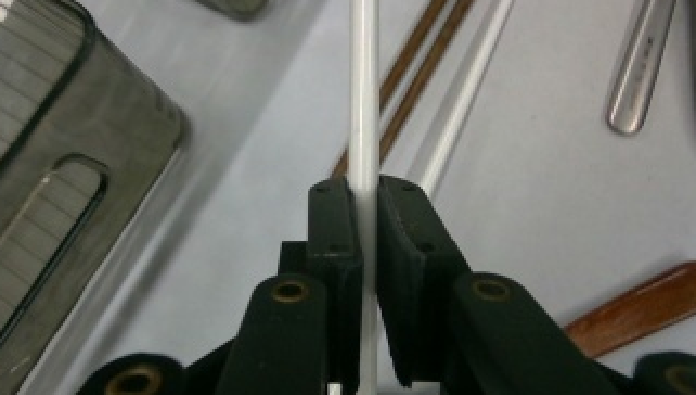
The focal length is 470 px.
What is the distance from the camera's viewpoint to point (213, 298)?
17.7 cm

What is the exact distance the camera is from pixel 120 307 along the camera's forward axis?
0.178 metres

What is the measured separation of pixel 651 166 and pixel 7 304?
0.226 m

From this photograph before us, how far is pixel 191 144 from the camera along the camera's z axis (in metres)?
0.186

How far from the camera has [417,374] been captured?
0.256 ft

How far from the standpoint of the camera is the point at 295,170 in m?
0.184

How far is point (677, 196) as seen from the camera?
177 mm

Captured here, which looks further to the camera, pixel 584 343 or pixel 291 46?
pixel 291 46

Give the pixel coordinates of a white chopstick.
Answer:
(363, 53)

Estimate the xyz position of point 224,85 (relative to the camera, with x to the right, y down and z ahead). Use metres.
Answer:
(-0.051, -0.046, 0.190)

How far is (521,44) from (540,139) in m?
0.039

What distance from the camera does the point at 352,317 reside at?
7.7 cm

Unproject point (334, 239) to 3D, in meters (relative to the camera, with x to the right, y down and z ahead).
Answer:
(-0.002, 0.007, 0.080)

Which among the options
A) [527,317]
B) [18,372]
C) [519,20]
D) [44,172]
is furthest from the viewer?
[519,20]

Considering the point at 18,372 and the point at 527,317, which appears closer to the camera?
the point at 527,317

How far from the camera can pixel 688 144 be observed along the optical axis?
0.180 meters

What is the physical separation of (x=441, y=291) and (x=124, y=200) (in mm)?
133

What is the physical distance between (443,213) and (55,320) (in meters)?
0.149
